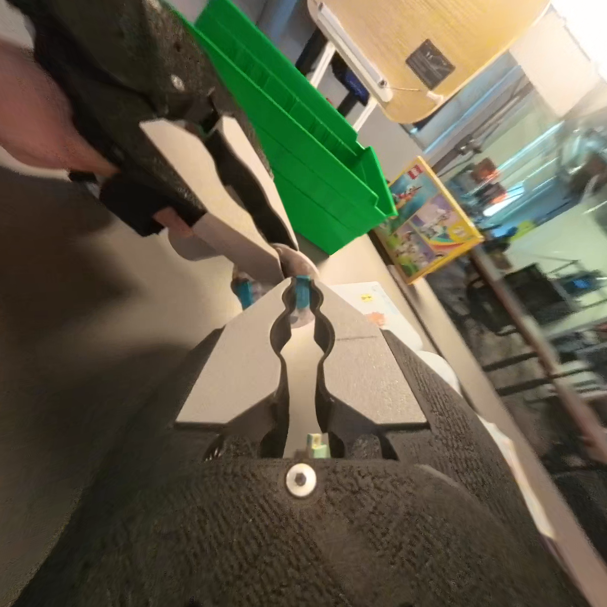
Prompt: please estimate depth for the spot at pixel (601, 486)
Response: about 1.329 metres

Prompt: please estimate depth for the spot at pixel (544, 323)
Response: about 3.895 metres

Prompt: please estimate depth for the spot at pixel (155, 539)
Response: about 0.043 metres

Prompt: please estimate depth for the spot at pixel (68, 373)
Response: about 0.127 metres

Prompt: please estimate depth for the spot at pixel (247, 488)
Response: about 0.049 metres

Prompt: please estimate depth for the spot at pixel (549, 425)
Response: about 3.601 metres

